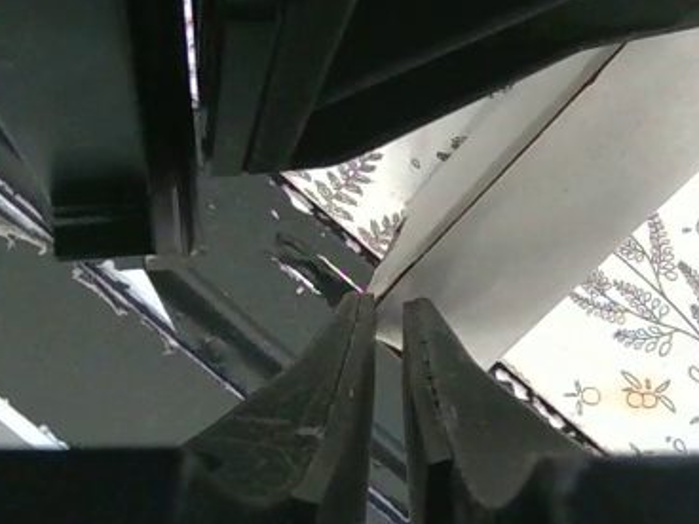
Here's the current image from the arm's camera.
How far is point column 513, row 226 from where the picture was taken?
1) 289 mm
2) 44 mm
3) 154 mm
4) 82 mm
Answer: 3)
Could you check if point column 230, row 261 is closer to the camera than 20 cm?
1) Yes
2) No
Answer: 2)
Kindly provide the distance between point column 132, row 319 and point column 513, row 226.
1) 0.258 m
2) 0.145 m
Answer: 2)
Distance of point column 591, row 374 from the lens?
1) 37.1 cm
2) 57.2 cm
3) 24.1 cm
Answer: 3)
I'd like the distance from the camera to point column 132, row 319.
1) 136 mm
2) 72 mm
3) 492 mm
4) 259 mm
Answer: 4)
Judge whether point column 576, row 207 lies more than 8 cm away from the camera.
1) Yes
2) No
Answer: 1)
